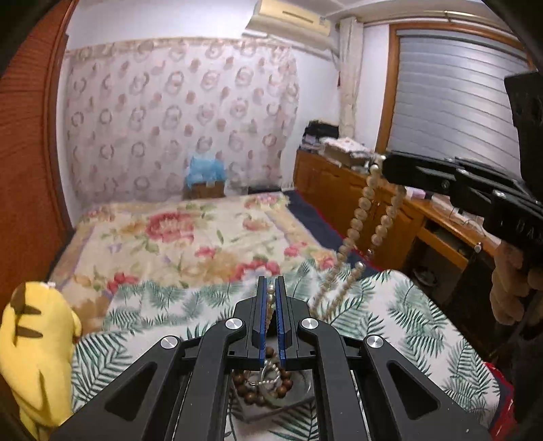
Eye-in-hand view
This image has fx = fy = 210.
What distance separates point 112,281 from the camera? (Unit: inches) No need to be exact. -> Its depth is about 24 in.
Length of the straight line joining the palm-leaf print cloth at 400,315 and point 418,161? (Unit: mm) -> That's roughly 352 mm.
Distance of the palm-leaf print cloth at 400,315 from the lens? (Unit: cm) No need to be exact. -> Depth: 32 cm.
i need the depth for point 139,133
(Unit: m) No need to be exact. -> Close to 1.41 m.
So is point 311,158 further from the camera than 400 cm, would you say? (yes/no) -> No.
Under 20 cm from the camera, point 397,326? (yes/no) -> No.
